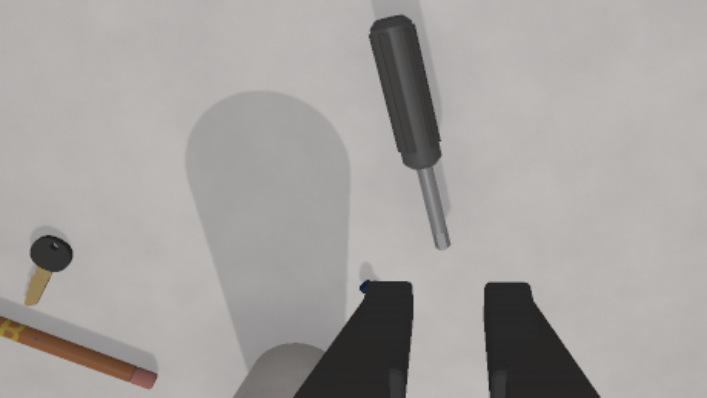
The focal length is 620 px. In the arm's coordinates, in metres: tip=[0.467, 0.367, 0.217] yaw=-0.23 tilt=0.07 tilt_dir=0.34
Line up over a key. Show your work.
Key: at (46, 265)
Spot straight below the gripper: (428, 90)
Gap right in the picture ≈ -0.204 m
Gap up in the picture ≈ -0.094 m
Picture right, in the arm's axes = (cos(yaw), sin(yaw)) = (cos(-0.23), sin(-0.23)) = (0.974, -0.228)
Picture up, in the arm's axes = (-sin(yaw), cos(yaw)) = (0.228, 0.974)
Move = gap right × picture right + gap up × picture up = -0.204 × (0.974, -0.228) + (-0.094) × (0.228, 0.974) = (-0.220, -0.045) m
New position = tip + move = (0.467, 0.367) + (-0.220, -0.045) = (0.247, 0.322) m
Distance to move = √((-0.220)² + (-0.045)²) = 0.225 m
Lined up before moving (within 0.02 m)? 0.225 ≥ 0.02, so no
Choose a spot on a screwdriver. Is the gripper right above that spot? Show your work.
Screwdriver: at (411, 109)
Spot straight below the gripper: (428, 90)
Gap right in the picture ≈ -0.008 m
Gap up in the picture ≈ -0.007 m
Picture right, in the arm's axes = (cos(yaw), sin(yaw)) = (cos(-0.23), sin(-0.23)) = (0.974, -0.228)
Picture up, in the arm's axes = (-sin(yaw), cos(yaw)) = (0.228, 0.974)
Move = gap right × picture right + gap up × picture up = -0.008 × (0.974, -0.228) + (-0.007) × (0.228, 0.974) = (-0.009, -0.005) m
New position = tip + move = (0.467, 0.367) + (-0.009, -0.005) = (0.458, 0.362) m
Distance to move = √((-0.009)² + (-0.005)²) = 0.010 m
Lined up (within 0.02 m)? 0.010 < 0.02, so yes
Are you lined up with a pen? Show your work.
Pen: at (53, 344)
Spot straight below the gripper: (428, 90)
Gap right in the picture ≈ -0.209 m
Gap up in the picture ≈ -0.141 m
Picture right, in the arm's axes = (cos(yaw), sin(yaw)) = (cos(-0.23), sin(-0.23)) = (0.974, -0.228)
Picture up, in the arm's axes = (-sin(yaw), cos(yaw)) = (0.228, 0.974)
Move = gap right × picture right + gap up × picture up = -0.209 × (0.974, -0.228) + (-0.141) × (0.228, 0.974) = (-0.236, -0.090) m
New position = tip + move = (0.467, 0.367) + (-0.236, -0.090) = (0.231, 0.277) m
Distance to move = √((-0.236)² + (-0.090)²) = 0.253 m
Lined up (within 0.02 m)? 0.253 ≥ 0.02, so no
